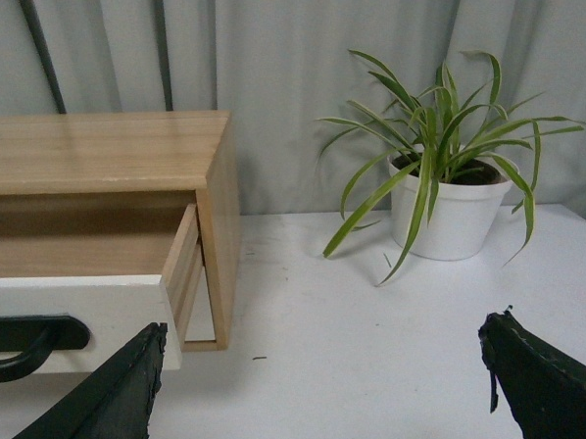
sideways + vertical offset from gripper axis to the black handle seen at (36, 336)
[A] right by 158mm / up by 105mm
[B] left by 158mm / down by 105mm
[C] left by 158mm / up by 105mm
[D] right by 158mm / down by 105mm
B

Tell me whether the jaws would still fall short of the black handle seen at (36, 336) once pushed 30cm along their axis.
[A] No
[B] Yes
A

